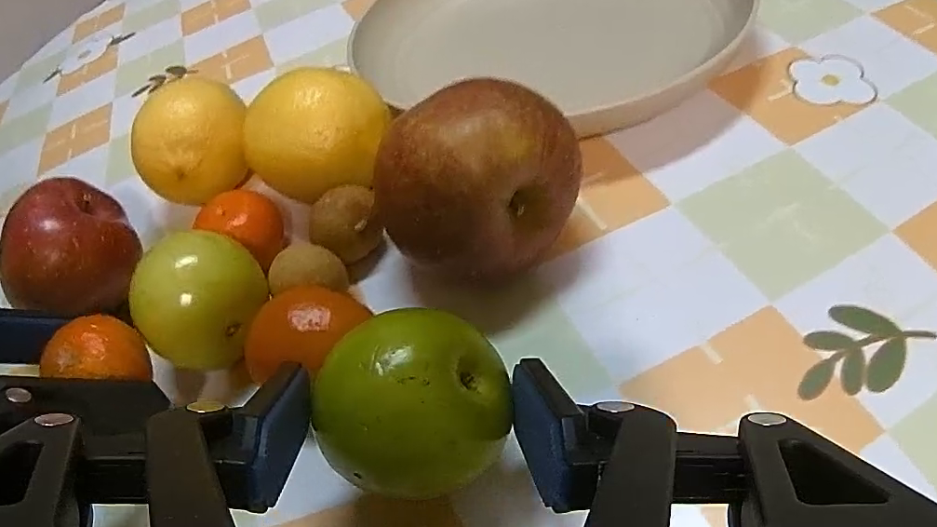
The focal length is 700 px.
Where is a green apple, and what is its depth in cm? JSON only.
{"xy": [414, 392], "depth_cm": 13.2}
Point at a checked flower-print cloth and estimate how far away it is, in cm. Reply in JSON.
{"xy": [910, 232], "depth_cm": 19.2}
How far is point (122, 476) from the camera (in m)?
0.088
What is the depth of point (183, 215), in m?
0.313
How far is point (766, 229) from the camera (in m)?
0.214
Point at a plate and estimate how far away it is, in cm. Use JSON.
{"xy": [610, 18], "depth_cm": 33.1}
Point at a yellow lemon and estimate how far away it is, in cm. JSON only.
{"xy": [315, 123], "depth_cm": 25.8}
